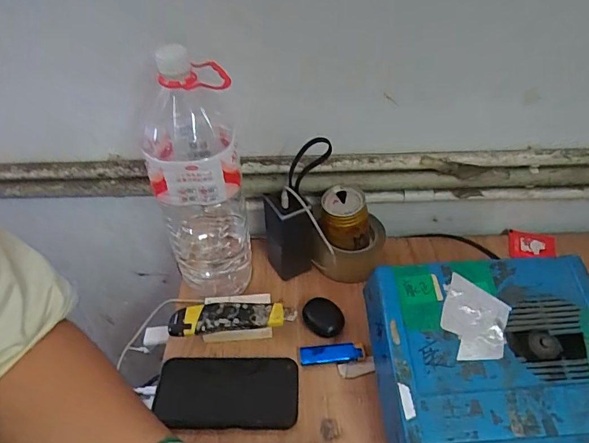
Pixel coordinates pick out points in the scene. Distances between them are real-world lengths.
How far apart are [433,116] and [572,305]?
0.905ft

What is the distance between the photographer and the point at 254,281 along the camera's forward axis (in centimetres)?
64.2

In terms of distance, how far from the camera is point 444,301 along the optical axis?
0.455 meters

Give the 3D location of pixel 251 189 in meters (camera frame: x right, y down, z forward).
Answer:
(-0.063, -0.046, 0.627)

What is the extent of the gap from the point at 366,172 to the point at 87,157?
0.391 metres

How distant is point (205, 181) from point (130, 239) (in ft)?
1.010

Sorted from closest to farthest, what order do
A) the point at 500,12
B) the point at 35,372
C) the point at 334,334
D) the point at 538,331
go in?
the point at 500,12, the point at 35,372, the point at 538,331, the point at 334,334

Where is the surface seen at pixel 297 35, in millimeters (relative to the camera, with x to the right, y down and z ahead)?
(3, -154, 358)

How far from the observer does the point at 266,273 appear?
0.650 meters

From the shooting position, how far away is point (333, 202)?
0.593m

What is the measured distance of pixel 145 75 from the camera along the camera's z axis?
0.456 metres

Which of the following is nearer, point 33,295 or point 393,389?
point 33,295

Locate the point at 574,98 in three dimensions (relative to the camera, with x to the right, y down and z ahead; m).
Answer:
(0.359, -0.158, 0.555)

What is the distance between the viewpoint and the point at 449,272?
47.3 cm

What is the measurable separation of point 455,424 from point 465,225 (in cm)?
38.3

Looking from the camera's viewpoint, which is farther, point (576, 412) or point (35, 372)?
point (576, 412)

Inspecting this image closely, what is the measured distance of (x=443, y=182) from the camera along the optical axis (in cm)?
61.9

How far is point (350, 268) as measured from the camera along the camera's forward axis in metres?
0.616

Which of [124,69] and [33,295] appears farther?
[124,69]

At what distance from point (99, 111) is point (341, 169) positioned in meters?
0.322

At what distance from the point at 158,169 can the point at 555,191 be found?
0.557 metres

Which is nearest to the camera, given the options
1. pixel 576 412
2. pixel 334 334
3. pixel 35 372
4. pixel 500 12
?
pixel 500 12

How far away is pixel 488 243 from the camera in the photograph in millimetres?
700
